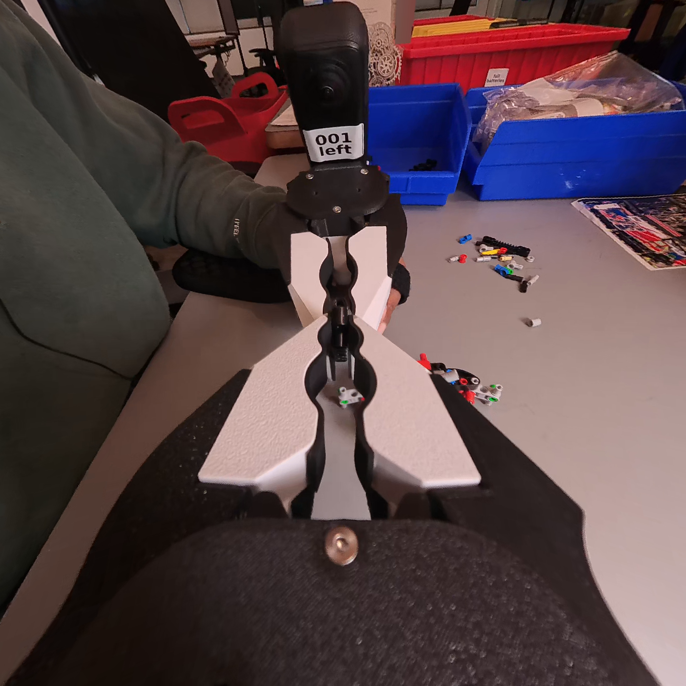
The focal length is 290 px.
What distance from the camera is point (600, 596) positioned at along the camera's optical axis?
0.05 meters

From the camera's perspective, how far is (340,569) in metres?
0.05

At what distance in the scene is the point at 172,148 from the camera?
33.2cm

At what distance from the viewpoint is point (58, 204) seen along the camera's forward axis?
8.37 inches

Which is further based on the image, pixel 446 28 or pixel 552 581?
pixel 446 28

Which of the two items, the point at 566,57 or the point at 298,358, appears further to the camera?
the point at 566,57

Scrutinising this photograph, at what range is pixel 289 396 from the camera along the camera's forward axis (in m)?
0.09

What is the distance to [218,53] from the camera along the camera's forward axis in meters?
3.72

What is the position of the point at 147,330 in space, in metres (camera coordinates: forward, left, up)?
(0.272, 0.185, 0.012)

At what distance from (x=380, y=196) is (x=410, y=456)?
18.2cm

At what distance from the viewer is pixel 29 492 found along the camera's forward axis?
7.11 inches

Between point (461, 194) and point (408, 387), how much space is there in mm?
482

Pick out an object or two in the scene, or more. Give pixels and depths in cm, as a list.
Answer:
- part-built assembly [464, 382]: 21.6 cm
- single grey connector [533, 322]: 26.7 cm
- green pin [344, 402]: 22.1 cm
- red bin [512, 51]: 56.2 cm
- instruction booklet [638, 230]: 36.4 cm

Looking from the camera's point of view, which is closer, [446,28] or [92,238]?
[92,238]

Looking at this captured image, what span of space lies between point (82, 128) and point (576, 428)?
0.48m

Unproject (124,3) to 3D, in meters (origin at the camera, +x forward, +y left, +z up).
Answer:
(0.769, 0.583, 0.906)

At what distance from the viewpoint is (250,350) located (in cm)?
27.7

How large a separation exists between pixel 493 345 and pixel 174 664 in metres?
0.28
